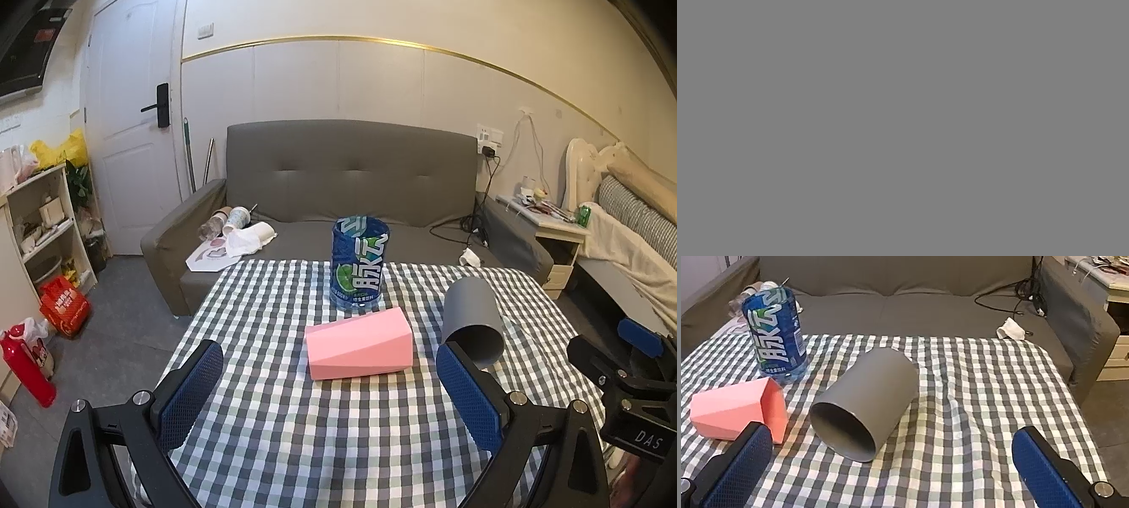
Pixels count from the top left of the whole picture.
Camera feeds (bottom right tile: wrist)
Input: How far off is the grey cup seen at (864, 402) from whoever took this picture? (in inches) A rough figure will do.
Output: 9 in
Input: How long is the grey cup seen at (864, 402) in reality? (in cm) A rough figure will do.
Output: 12 cm
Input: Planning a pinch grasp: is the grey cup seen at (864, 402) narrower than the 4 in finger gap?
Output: yes
